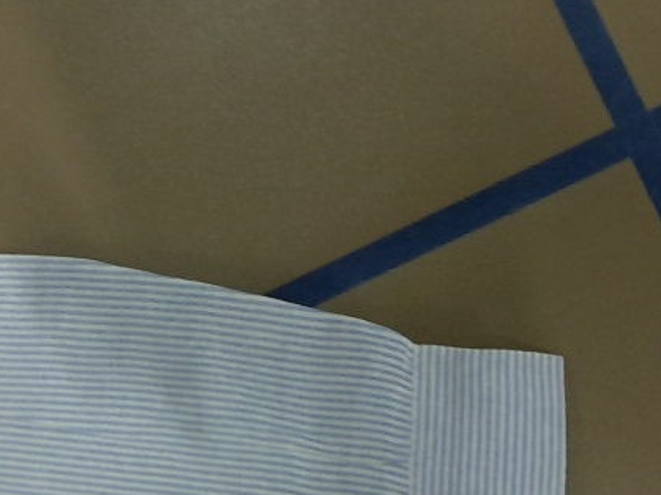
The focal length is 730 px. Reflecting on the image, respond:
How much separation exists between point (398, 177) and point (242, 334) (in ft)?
0.219

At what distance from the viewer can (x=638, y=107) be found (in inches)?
8.29

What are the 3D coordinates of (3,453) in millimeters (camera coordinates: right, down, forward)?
(-102, 65, 230)

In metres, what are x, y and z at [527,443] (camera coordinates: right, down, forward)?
(0.057, 0.056, 0.209)

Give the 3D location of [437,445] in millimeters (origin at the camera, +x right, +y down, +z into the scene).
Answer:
(31, 58, 212)

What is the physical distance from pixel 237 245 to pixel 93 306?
0.048m

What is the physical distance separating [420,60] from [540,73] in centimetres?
3.5

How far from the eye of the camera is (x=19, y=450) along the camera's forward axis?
0.753 ft

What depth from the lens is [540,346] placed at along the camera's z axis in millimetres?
214

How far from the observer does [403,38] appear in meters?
0.218

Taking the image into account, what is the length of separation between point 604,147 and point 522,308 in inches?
2.07

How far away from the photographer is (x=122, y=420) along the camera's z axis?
225 mm

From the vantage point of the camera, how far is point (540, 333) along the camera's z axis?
214 mm

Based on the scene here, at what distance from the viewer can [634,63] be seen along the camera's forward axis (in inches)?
8.30

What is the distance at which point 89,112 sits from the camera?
0.752ft

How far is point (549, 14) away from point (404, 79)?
0.152 ft

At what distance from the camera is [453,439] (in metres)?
0.212

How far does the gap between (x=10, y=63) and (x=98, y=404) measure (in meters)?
0.111
